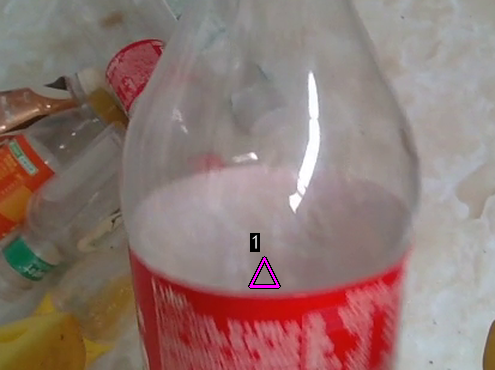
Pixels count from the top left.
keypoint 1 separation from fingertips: 2.6 cm
